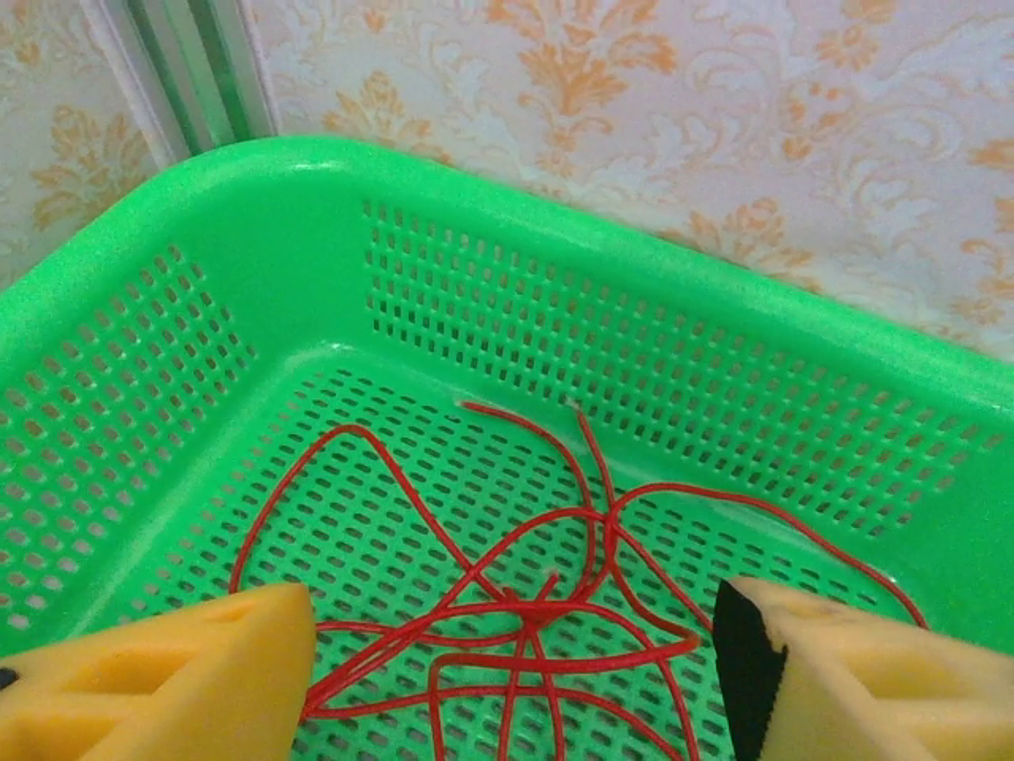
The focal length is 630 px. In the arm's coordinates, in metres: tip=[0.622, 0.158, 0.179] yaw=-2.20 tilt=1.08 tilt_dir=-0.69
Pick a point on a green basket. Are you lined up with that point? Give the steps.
Green basket: pixel (287, 289)
Where the gripper would land if lowered straight down: (469, 732)
Offset right in the picture ~ -0.084 m
Offset up in the picture ~ 0.164 m
Picture right, in the arm's axes = (cos(yaw), sin(yaw)) = (cos(-2.20), sin(-2.20)) = (-0.589, -0.808)
Picture up, in the arm's axes = (-sin(yaw), cos(yaw)) = (0.808, -0.589)
Move = offset right * picture right + offset up * picture up = -0.084 * (-0.589, -0.808) + 0.164 * (0.808, -0.589) = (0.182, -0.029) m
Target = tip + move = (0.622, 0.158) + (0.182, -0.029) = (0.804, 0.129) m
Length of the move = sqrt(0.182**2 + (-0.029)**2) = 0.184 m
Lined up (within 0.02 m)? 0.184 >= 0.02, so no
